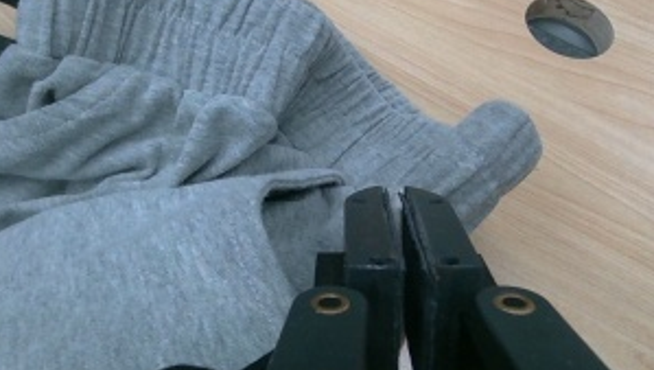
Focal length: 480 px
<question>Which is further off, the surface at x=604, y=156 or the surface at x=456, y=149?</question>
<answer>The more distant is the surface at x=604, y=156.</answer>
<question>Is the surface at x=504, y=88 or the surface at x=95, y=132 the nearer one?</question>
<answer>The surface at x=95, y=132.</answer>
<question>Which is nearer to the camera, would you say: the surface at x=322, y=320 or the surface at x=429, y=182?</question>
<answer>Should be the surface at x=322, y=320.</answer>
<question>What is the true 3D distance from the surface at x=95, y=132 to the surface at x=322, y=320?</question>
<answer>I'd say 14.3cm.</answer>
<question>How far does the camera sit from the surface at x=31, y=174?</question>
<answer>It's roughly 17.7cm from the lens.</answer>
<question>Give the 3D distance separating the surface at x=31, y=174 and the surface at x=456, y=149.</question>
<answer>Around 15.3cm.</answer>
